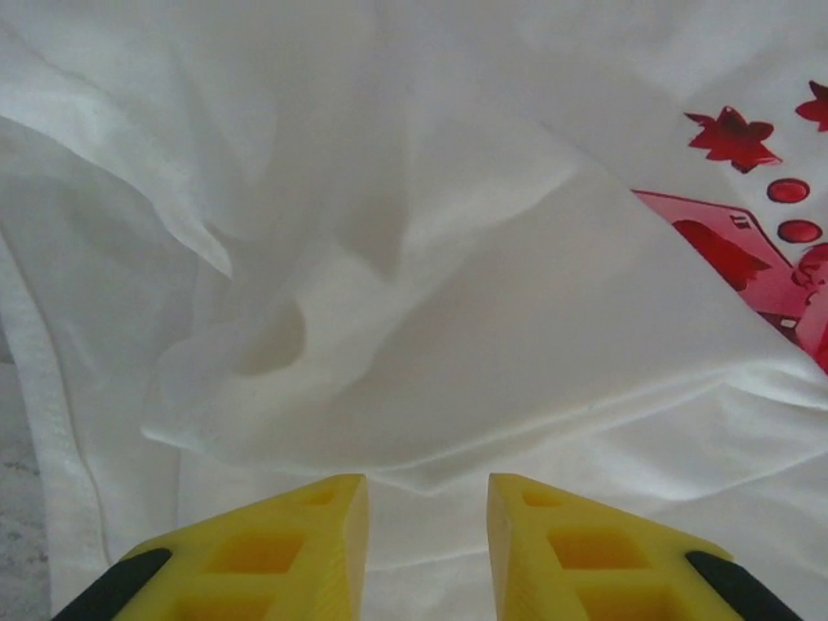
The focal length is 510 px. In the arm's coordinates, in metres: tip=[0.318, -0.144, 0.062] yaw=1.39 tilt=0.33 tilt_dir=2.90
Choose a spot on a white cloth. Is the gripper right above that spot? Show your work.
White cloth: at (320, 238)
Where the gripper would land: (424, 437)
Gap right in the picture ≈ -0.025 m
Gap up in the picture ≈ 0.049 m
Picture right, in the arm's axes = (cos(yaw), sin(yaw)) = (cos(1.39), sin(1.39)) = (0.180, 0.984)
Picture up, in the arm's axes = (-sin(yaw), cos(yaw)) = (-0.984, 0.180)
Move = gap right × picture right + gap up × picture up = -0.025 × (0.180, 0.984) + 0.049 × (-0.984, 0.180) = (-0.053, -0.016) m
Target = tip + move = (0.318, -0.144) + (-0.053, -0.016) = (0.265, -0.160) m
Length of the move = √((-0.053)² + (-0.016)²) = 0.055 m
Lined up (within 0.02 m)? 0.055 ≥ 0.02, so no
